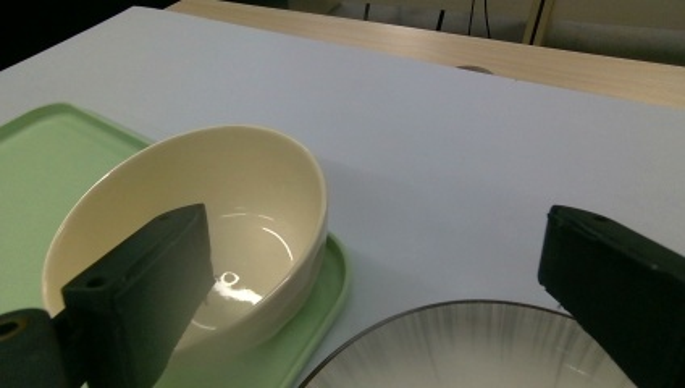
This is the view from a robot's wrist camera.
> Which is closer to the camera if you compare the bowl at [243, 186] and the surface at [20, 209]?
The bowl at [243, 186].
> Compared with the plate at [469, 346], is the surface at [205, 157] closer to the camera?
No.
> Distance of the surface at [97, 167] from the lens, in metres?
0.285m.
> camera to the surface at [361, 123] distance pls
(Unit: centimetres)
28.0cm.
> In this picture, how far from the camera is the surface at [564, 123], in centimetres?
24.9cm.
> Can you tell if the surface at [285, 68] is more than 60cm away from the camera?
No.
